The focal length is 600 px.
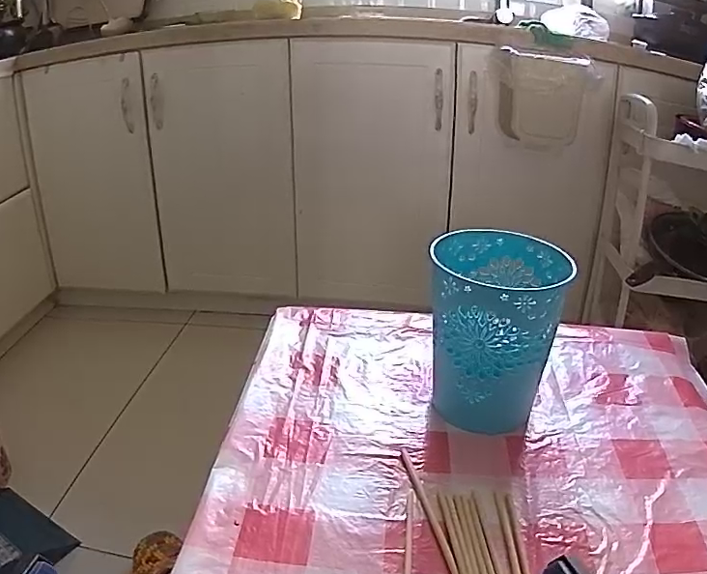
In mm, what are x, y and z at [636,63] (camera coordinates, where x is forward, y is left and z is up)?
(1188, -645, 533)

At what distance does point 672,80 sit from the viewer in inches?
46.59

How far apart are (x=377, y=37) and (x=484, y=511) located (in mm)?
1104

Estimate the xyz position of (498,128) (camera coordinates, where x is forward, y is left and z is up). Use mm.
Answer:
(1303, -332, 370)

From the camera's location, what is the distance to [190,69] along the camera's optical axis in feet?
4.36

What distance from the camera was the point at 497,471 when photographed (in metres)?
0.49

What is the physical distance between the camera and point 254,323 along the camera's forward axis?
1585mm

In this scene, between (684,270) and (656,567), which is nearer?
(656,567)

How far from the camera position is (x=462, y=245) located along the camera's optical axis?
56.8 cm

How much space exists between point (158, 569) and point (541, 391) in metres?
0.61

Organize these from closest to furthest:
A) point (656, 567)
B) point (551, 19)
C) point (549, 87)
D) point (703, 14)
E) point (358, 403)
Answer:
point (656, 567) < point (358, 403) < point (549, 87) < point (551, 19) < point (703, 14)

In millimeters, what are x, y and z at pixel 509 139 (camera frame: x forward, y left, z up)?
(1307, -357, 345)

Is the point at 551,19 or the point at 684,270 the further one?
the point at 551,19

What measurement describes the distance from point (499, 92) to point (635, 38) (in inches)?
27.16

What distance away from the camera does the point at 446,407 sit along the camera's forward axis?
1.801 ft

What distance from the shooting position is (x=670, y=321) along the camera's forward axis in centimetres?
119.3

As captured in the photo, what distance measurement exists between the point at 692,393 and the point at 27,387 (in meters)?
1.39

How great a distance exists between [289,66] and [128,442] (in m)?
0.91

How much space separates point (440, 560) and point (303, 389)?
242 millimetres

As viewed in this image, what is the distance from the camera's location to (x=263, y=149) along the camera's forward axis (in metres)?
1.40

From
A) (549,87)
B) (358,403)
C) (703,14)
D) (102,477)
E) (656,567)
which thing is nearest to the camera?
(656,567)

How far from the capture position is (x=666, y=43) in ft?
4.68

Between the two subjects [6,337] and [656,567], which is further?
[6,337]
